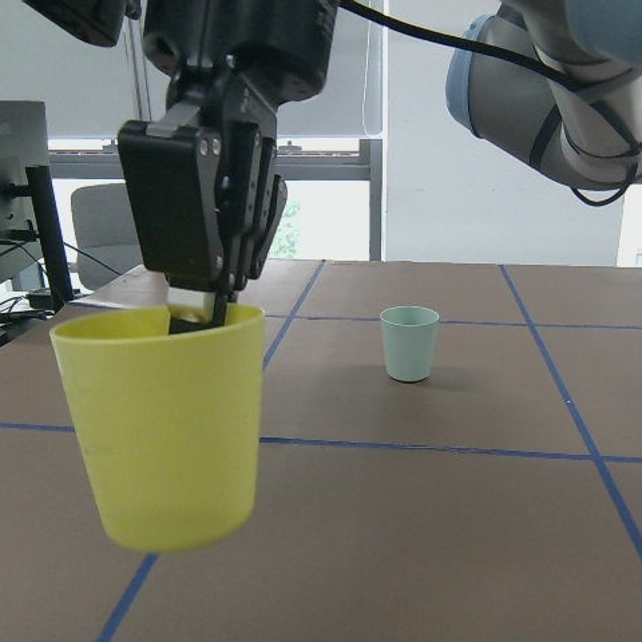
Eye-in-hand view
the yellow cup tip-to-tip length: 0.108 m
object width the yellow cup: 0.076 m
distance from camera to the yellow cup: 0.246 m
